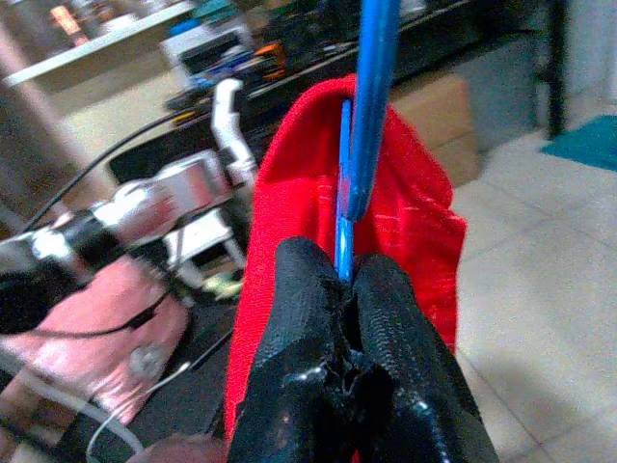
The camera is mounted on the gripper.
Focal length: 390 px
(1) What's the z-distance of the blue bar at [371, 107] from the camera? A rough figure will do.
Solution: approx. 63 millimeters
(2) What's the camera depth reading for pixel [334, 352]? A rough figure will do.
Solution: approx. 59 millimeters
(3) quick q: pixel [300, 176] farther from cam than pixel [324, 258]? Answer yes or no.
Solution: yes
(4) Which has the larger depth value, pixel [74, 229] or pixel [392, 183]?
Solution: pixel [74, 229]
